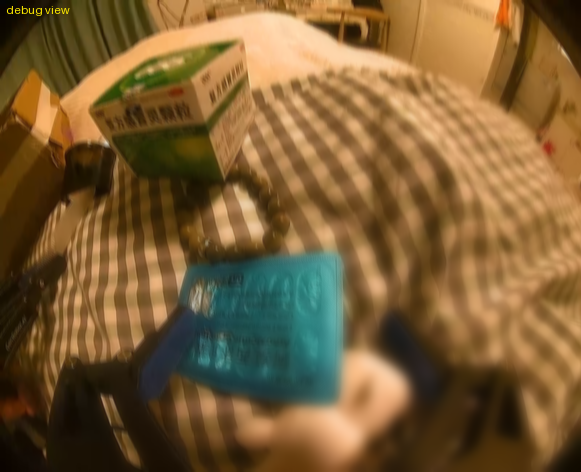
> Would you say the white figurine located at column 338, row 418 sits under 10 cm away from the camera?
Yes.
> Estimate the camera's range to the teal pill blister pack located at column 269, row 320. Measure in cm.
9.3 cm or so.
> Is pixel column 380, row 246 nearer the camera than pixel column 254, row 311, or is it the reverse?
It looks like pixel column 254, row 311 is nearer.
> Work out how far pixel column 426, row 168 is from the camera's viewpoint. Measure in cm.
Roughly 11.2 cm from the viewpoint.
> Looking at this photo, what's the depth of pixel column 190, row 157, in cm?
About 12.9 cm from the camera.
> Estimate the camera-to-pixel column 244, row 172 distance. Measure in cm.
About 14.5 cm from the camera.
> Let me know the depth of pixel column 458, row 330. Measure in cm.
Around 8.6 cm.
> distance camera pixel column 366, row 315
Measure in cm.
Looks like 10.7 cm.
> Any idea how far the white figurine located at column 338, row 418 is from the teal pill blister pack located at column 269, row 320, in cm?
I'd say 5.1 cm.
